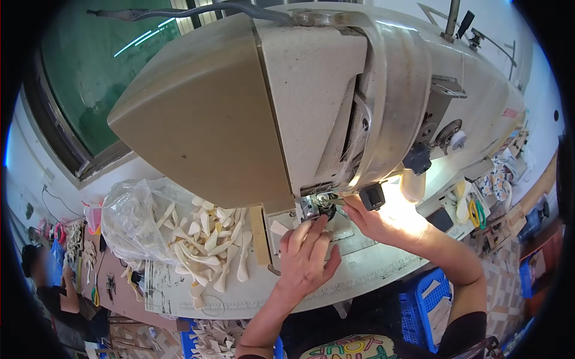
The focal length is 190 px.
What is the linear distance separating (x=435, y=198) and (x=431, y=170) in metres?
0.239

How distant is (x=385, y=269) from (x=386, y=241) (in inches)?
8.96

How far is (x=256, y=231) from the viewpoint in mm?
450

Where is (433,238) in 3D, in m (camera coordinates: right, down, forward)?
(0.191, 0.081, 0.178)

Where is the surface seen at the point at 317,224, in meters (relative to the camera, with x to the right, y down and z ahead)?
(0.043, 0.069, 0.265)

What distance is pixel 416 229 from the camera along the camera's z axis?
0.187 metres

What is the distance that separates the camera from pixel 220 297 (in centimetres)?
35.2

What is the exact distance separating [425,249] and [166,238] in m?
0.635

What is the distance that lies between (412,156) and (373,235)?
151mm

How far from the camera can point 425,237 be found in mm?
180

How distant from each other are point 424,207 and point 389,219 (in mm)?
350

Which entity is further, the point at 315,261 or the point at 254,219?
the point at 254,219

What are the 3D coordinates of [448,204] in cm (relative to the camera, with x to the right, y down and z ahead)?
(49.2, 8.5, 40.9)

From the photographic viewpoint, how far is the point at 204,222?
422 mm

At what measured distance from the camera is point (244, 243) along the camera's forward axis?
0.431 metres

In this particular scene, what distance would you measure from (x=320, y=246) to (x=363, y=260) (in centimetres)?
22.6

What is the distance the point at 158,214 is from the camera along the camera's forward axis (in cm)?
50.2

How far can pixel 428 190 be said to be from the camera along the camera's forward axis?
320 millimetres

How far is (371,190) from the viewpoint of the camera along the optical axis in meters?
0.148
